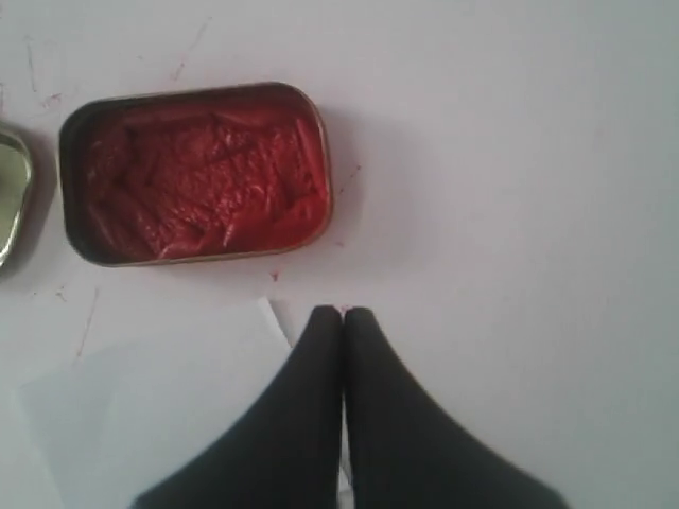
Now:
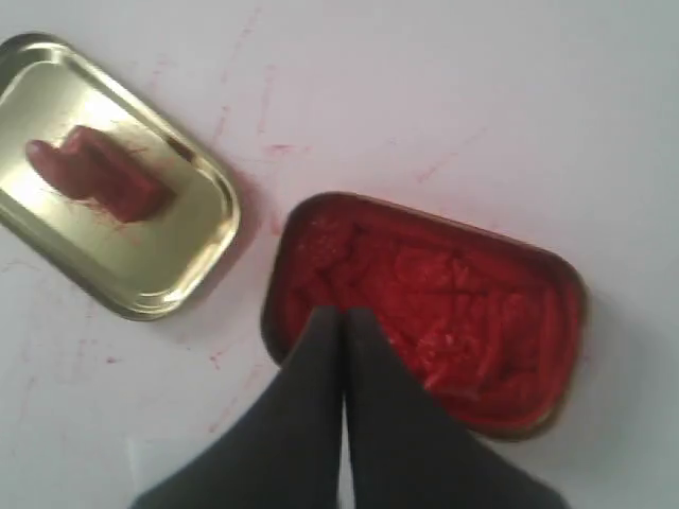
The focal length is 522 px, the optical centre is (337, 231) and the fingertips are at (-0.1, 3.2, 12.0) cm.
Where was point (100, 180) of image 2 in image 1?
out of view
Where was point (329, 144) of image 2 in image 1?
[94, 79]
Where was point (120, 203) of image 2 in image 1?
out of view
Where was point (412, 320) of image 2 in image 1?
[206, 192]
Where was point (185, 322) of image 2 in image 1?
[24, 273]
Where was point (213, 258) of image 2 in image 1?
[19, 209]
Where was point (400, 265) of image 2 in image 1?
[179, 150]
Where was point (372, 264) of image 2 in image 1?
[157, 159]
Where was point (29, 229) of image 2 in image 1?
out of view
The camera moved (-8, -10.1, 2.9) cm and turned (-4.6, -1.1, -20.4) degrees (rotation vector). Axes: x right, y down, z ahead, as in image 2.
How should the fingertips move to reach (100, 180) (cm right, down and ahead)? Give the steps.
In image 1: out of view, so can't triangulate
Estimated depth: about 23.6 cm
Right of the camera = (x - centre x) * depth / focal length = (100 - 337) * 23.6 / 522 = -10.7 cm
Down from the camera = (y - centre y) * depth / focal length = (180 - 231) * 23.6 / 522 = -2.3 cm
From the fingertips = (right, down, depth) - fingertips = (-10.7, -2.3, 23.6) - (-0.1, 3.2, 12.0) = (-10.6, -5.5, 11.6) cm
Between the fingers? no
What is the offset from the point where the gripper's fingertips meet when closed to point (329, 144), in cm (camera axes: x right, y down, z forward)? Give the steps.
In image 1: (94, 79)
Lens distortion: small
Corrected for the turn = (94, 79) rotated by (4.6, 1.1, 20.4) degrees = (175, -42)
Parallax in y = -42 - 144 = -186 px
Pixels from centre = -42 - 231 = -273 px
Depth = (focal length * move down - pixels from centre * move ahead) / parallax = (522 * (-10.1) - (-273) * 2.9) / (-186) = (-5272.2 - (-791.7)) / (-186) = -4480.5 / (-186) = 24.1 cm
Right of the camera = (x - centre x) * depth / focal length = (329 - 337) * 24.1 / 522 = -0.4 cm
Down from the camera = (y - centre y) * depth / focal length = (144 - 231) * 24.1 / 522 = -4.0 cm
From the fingertips = (right, down, depth) - fingertips = (-0.4, -4.0, 24.1) - (-0.1, 3.2, 12.0) = (-0.3, -7.2, 12.1) cm
Between the fingers? no
